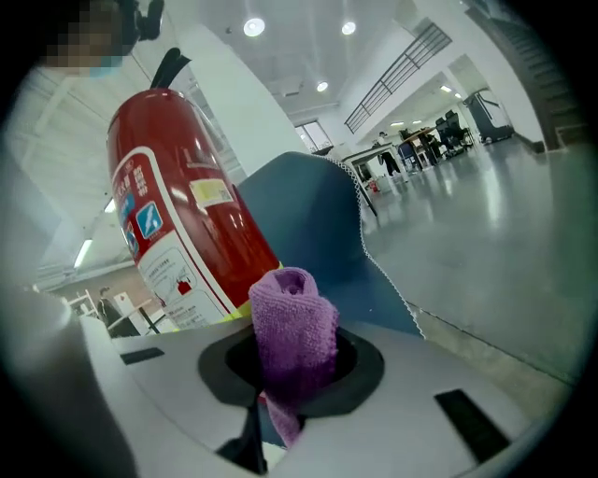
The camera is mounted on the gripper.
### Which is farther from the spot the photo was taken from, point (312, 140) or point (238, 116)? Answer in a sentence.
Comparing point (238, 116) and point (312, 140), the more distant object is point (312, 140).

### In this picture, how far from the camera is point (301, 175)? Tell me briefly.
The depth of point (301, 175) is 327 mm.

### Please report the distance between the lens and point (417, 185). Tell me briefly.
The camera sees point (417, 185) at a depth of 1329 mm.

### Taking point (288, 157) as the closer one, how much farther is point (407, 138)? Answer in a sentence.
How much farther point (407, 138) is than point (288, 157) from the camera: 1450 mm.

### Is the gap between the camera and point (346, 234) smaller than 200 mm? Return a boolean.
False

